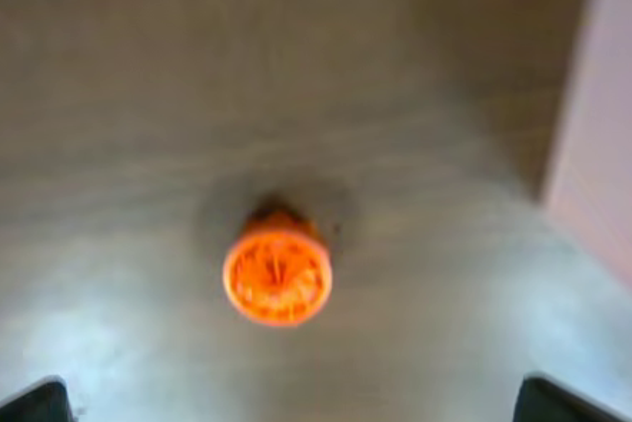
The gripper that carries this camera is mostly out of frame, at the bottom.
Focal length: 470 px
fingertips to the orange ridged disc, forward component along the tool axis only? Roughly is fine. Tell me briefly.
Close to 12 centimetres.
From the jaws, how far left or right is the orange ridged disc? Roughly is fine. Tell me briefly.
Something like 1 centimetre to the left.
